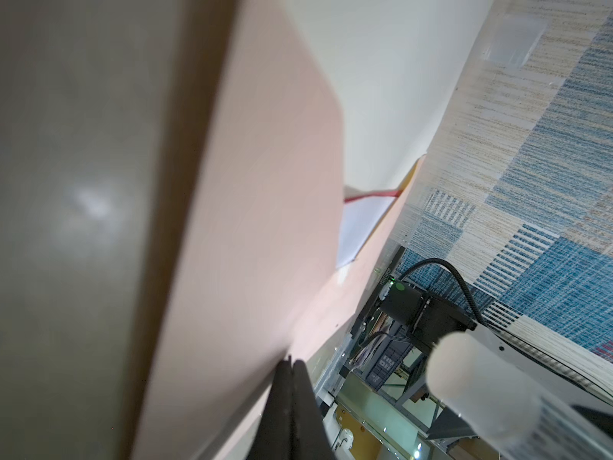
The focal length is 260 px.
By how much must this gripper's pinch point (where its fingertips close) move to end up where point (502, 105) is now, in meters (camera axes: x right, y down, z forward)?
(0.384, -0.274, 0.419)

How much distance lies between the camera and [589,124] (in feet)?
1.524

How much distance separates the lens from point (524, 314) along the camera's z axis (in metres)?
0.678

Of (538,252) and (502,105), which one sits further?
(538,252)

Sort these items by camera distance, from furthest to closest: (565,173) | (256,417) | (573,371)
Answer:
(573,371)
(565,173)
(256,417)

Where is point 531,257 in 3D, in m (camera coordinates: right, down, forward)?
(0.498, 0.055, 0.608)

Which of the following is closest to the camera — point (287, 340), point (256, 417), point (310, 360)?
point (287, 340)

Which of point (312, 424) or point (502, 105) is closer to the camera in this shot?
point (312, 424)

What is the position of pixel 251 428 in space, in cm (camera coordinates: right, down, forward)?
(-2.8, 9.2, 12.9)

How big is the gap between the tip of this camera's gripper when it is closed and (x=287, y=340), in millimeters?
10

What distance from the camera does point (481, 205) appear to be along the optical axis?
0.617m

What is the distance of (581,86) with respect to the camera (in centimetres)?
45.1

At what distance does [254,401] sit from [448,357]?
0.241 feet

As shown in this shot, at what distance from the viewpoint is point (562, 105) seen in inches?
18.54

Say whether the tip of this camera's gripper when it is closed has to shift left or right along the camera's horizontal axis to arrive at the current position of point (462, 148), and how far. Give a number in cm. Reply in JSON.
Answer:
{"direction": "right", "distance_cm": 34.8}

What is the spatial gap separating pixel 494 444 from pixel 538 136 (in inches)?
23.97

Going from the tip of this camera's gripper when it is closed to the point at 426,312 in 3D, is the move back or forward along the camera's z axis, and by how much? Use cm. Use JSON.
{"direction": "forward", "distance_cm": 32.5}

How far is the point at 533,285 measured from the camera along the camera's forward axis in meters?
0.634

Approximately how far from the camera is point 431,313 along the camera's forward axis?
1.360ft

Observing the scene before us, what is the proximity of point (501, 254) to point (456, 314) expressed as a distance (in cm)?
34.3

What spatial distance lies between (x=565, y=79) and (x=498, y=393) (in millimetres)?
603

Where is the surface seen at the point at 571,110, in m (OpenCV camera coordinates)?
(0.456, -0.193, 0.468)

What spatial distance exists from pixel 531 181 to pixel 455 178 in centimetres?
13.2

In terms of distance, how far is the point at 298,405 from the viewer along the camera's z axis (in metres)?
0.074

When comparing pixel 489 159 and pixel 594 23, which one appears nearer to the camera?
pixel 594 23

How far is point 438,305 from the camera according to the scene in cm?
41.5

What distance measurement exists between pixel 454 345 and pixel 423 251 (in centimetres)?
72.8
